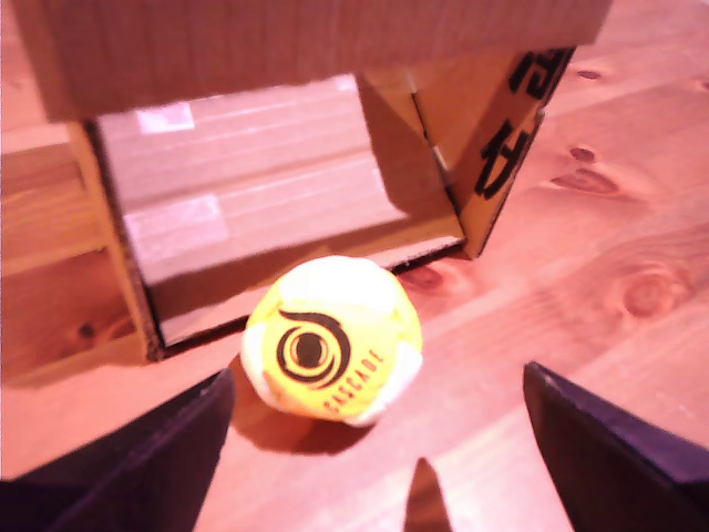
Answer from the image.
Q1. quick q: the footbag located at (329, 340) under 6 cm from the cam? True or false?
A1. False

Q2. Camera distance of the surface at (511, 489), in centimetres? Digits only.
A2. 16.8

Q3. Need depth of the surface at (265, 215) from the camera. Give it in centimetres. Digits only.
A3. 19.8

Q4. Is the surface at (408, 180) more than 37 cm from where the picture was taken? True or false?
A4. False

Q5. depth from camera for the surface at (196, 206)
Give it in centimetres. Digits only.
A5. 18.9

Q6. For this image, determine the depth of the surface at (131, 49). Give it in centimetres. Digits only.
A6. 9.6

